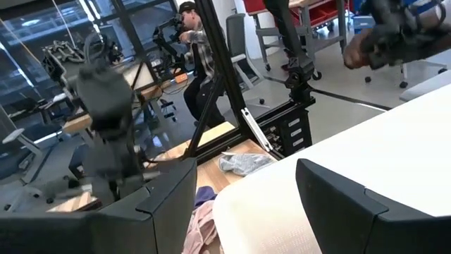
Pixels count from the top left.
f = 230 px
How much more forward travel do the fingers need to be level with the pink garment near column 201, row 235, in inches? Roughly 9.6 in ahead of the tips.
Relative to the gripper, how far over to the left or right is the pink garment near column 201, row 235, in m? Maybe 0.062 m left.
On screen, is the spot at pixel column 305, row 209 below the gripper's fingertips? Yes.
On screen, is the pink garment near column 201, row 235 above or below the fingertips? In the frame, the pink garment near column 201, row 235 is below the fingertips.
